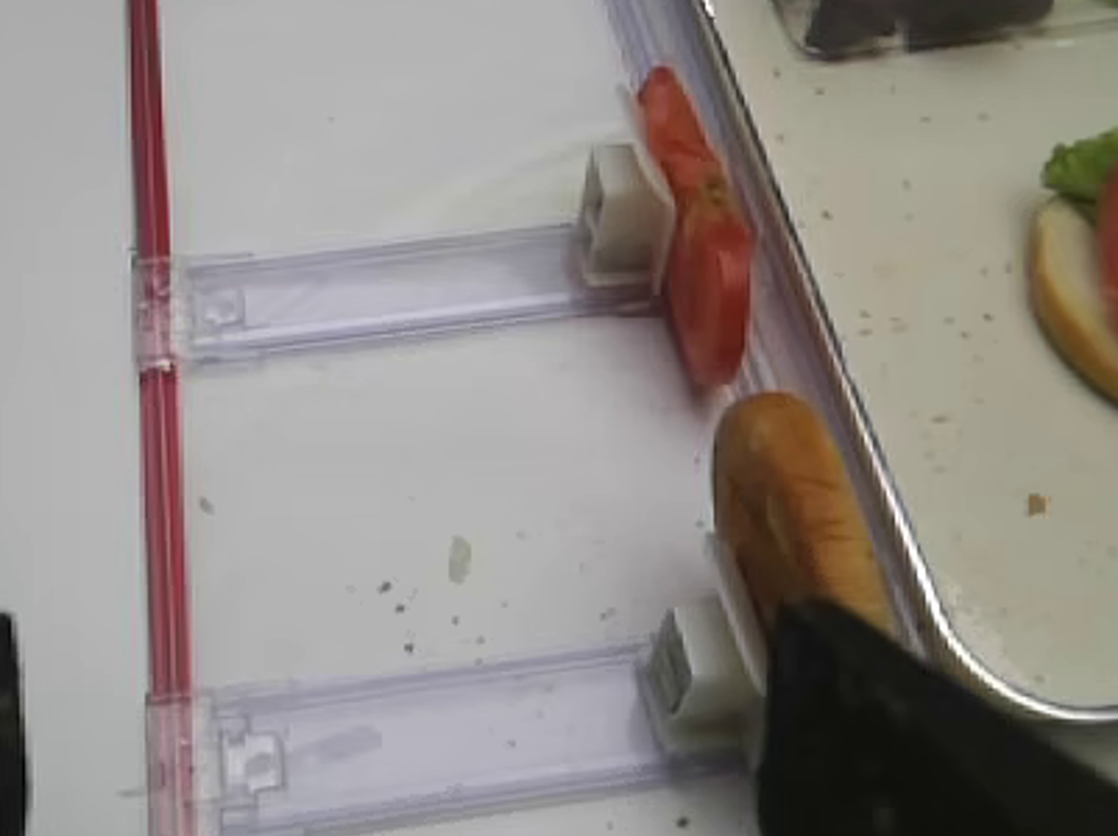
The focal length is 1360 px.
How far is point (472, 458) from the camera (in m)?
0.38
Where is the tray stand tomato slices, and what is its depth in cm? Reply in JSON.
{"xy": [698, 241], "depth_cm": 35.8}
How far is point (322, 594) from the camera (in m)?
0.36
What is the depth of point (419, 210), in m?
0.43
